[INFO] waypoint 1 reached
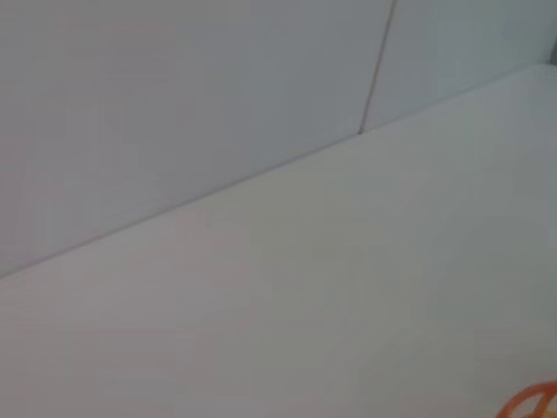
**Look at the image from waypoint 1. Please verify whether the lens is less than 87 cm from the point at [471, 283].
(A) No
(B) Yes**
B

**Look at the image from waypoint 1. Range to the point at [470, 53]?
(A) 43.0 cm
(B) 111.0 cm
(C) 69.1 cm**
C

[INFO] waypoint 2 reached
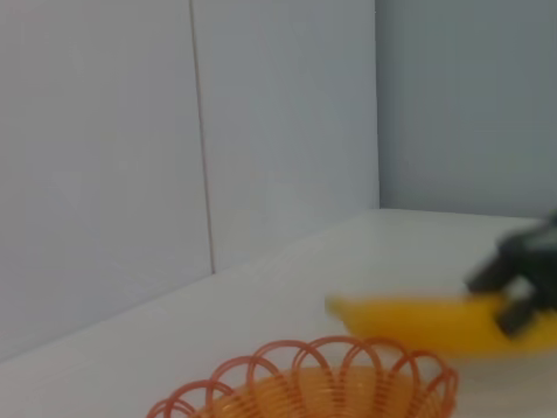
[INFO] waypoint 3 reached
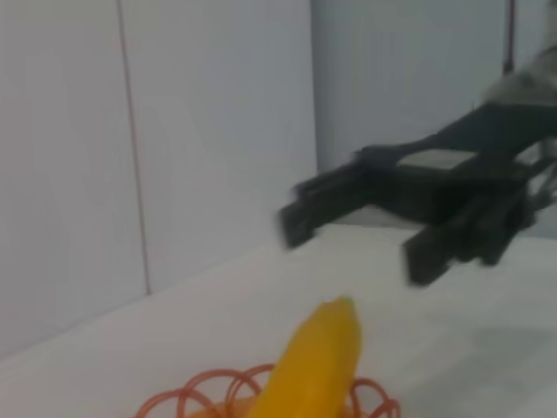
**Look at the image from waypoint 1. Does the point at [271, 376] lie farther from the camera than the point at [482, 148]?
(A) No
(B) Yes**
A

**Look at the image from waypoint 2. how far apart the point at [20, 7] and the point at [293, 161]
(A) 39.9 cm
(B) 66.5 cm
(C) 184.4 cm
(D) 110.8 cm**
A

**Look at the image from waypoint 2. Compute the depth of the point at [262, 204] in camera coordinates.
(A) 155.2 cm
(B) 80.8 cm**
B

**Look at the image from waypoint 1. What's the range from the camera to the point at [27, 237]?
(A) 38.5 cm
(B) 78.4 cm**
A

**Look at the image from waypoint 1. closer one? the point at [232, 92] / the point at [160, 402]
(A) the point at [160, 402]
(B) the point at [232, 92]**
A

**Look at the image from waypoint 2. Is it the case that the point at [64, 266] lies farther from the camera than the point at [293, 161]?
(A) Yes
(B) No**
B

